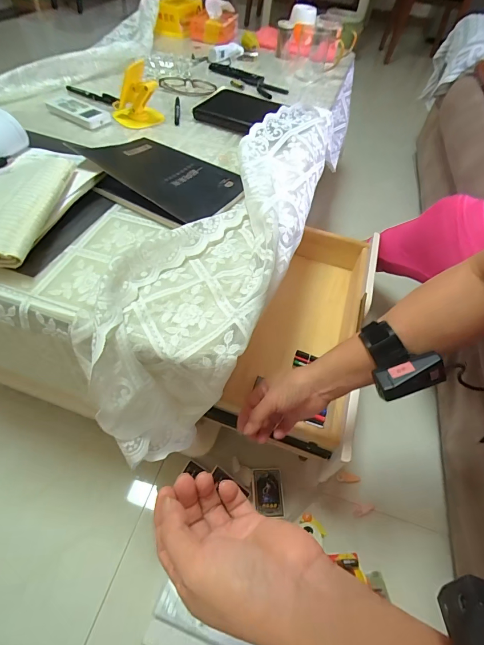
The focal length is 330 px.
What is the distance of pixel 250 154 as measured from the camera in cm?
59.0

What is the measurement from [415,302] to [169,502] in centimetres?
31.7

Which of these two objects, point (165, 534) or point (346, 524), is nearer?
point (165, 534)

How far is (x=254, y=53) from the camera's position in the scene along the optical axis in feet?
3.204

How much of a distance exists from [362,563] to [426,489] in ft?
0.674

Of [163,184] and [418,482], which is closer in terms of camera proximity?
[163,184]

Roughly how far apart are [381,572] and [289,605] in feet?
1.954

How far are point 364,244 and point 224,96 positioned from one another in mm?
483

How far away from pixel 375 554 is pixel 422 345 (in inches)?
19.49

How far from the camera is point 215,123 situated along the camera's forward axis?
2.250ft

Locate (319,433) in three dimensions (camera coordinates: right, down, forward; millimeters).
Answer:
(123, 176, 523)

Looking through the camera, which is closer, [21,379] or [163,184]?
[163,184]

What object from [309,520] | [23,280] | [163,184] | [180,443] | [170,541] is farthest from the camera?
[309,520]

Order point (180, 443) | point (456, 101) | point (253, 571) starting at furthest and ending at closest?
point (456, 101), point (180, 443), point (253, 571)

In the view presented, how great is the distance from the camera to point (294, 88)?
2.833 ft

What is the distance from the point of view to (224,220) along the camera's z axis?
1.537 feet

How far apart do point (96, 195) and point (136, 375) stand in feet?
0.991

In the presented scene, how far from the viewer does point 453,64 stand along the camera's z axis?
121.5 centimetres

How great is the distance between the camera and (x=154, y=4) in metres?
0.967

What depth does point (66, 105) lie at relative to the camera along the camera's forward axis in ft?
2.110

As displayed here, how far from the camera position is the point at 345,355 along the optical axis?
15.29 inches

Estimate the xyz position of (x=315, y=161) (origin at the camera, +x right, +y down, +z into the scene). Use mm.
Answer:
(146, -319, 655)

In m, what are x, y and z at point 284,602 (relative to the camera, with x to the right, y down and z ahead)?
(0.022, 0.143, 0.168)
